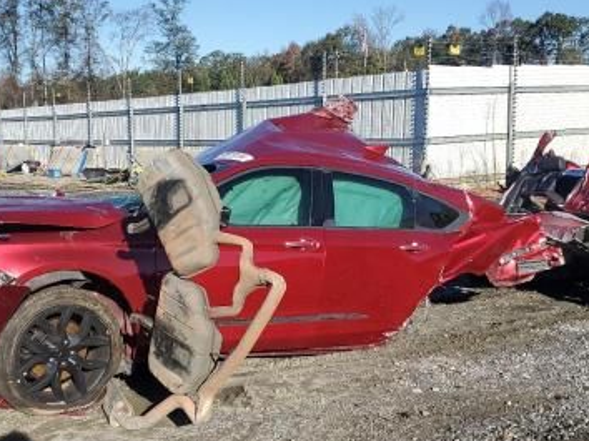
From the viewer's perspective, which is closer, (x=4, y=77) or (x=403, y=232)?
(x=403, y=232)

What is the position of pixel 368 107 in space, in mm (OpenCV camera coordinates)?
(1704, -2609, 20784)

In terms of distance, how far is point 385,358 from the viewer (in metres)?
6.45

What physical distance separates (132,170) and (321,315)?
17.1 metres

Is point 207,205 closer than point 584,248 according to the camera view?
Yes

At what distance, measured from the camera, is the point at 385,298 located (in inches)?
227

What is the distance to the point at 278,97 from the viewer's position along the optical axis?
882 inches

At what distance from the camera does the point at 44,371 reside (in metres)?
4.84

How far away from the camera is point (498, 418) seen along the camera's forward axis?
518 centimetres

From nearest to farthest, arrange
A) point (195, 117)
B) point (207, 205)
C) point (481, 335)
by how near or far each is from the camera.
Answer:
point (207, 205)
point (481, 335)
point (195, 117)

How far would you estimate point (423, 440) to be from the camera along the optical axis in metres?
4.81

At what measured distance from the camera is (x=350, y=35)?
40627 millimetres

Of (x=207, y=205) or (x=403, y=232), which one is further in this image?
(x=403, y=232)

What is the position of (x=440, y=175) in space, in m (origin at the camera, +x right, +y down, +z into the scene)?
(3.11, -0.95, 19.23)

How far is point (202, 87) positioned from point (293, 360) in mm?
35593

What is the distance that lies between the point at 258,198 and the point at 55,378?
5.44 feet

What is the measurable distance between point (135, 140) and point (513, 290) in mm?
19637

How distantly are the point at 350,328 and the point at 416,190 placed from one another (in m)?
1.08

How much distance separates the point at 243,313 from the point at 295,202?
0.80m

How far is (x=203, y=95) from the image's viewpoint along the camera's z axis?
966 inches

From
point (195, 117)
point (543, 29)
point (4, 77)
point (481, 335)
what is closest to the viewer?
point (481, 335)

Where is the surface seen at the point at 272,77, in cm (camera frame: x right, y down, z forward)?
(-96, -596, 3733)

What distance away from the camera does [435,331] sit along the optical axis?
731 centimetres
